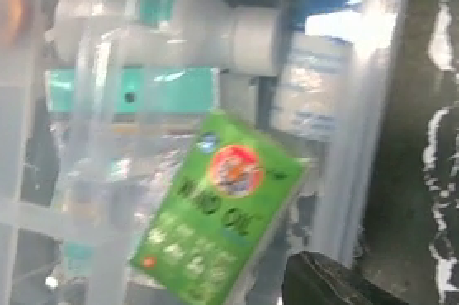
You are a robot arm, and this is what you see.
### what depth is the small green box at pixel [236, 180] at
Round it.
0.19 metres

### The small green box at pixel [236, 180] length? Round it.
0.06 metres

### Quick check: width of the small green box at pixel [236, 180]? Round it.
0.03 metres

